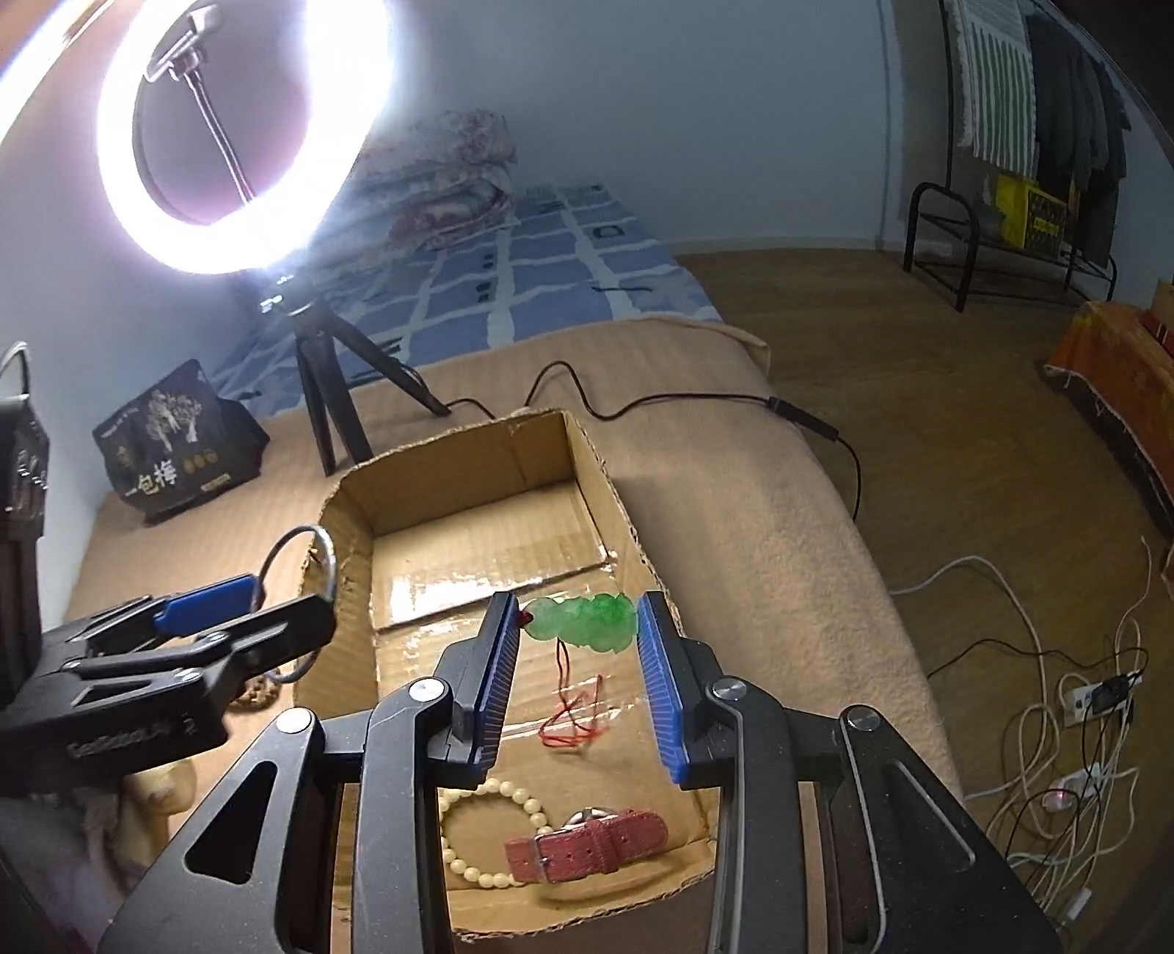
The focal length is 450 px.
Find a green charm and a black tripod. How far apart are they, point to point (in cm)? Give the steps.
Green charm: pixel (601, 621), depth ≈ 12.0 cm
Black tripod: pixel (315, 323), depth ≈ 26.2 cm
Difference across the image ≈ 24.2 cm
Depth difference = 26.2 - 12.0 = 14.2 cm
Straight-line distance = √(difference across the image² + depth difference²) = √(24.2² + 14.2²) = 28.1 cm
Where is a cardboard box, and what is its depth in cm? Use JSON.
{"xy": [515, 505], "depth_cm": 30.3}
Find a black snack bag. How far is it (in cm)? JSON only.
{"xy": [205, 435], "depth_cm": 35.6}
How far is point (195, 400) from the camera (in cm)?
33.8
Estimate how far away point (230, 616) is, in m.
0.156
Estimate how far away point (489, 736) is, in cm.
7.3
